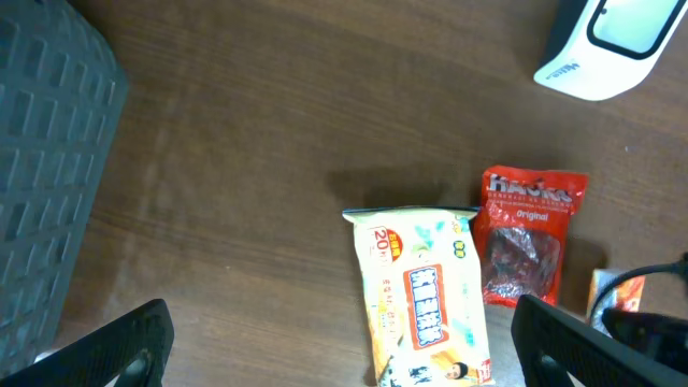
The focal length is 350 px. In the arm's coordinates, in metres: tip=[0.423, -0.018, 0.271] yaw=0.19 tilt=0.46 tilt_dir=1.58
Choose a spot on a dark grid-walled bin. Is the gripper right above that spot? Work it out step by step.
Dark grid-walled bin: pixel (62, 81)
Going straight down, the gripper lands at: (320, 223)
Offset right in the image: about -0.179 m
Offset up in the image: about 0.110 m
Image right, in the arm's axes = (cos(yaw), sin(yaw)) = (cos(0.19), sin(0.19)) = (0.982, 0.189)
Image up, in the arm's axes = (-sin(yaw), cos(yaw)) = (-0.189, 0.982)
Move = offset right * image right + offset up * image up = -0.179 * (0.982, 0.189) + 0.110 * (-0.189, 0.982) = (-0.197, 0.074) m
New position = tip + move = (0.423, -0.018) + (-0.197, 0.074) = (0.226, 0.056) m
Distance to move = sqrt((-0.197)^2 + 0.074^2) = 0.210 m
Lined up (within 0.02 m)? 0.210 >= 0.02, so no
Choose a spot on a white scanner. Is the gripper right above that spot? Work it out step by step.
White scanner: pixel (610, 36)
Going straight down, the gripper lands at: (320, 223)
Offset right in the image: about 0.269 m
Offset up in the image: about 0.182 m
Image right, in the arm's axes = (cos(yaw), sin(yaw)) = (cos(0.19), sin(0.19)) = (0.982, 0.189)
Image up, in the arm's axes = (-sin(yaw), cos(yaw)) = (-0.189, 0.982)
Move = offset right * image right + offset up * image up = 0.269 * (0.982, 0.189) + 0.182 * (-0.189, 0.982) = (0.230, 0.230) m
New position = tip + move = (0.423, -0.018) + (0.230, 0.230) = (0.653, 0.212) m
Distance to move = sqrt(0.230^2 + 0.230^2) = 0.325 m
Lined up (within 0.02 m)? 0.325 >= 0.02, so no
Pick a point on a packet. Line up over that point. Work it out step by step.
Packet: pixel (416, 254)
Going straight down, the gripper lands at: (320, 223)
Offset right in the image: about 0.094 m
Offset up in the image: about -0.026 m
Image right, in the arm's axes = (cos(yaw), sin(yaw)) = (cos(0.19), sin(0.19)) = (0.982, 0.189)
Image up, in the arm's axes = (-sin(yaw), cos(yaw)) = (-0.189, 0.982)
Move = offset right * image right + offset up * image up = 0.094 * (0.982, 0.189) + (-0.026) * (-0.189, 0.982) = (0.097, -0.008) m
New position = tip + move = (0.423, -0.018) + (0.097, -0.008) = (0.520, -0.026) m
Distance to move = sqrt(0.097^2 + (-0.008)^2) = 0.097 m
Lined up before moving (within 0.02 m)? 0.097 >= 0.02, so no
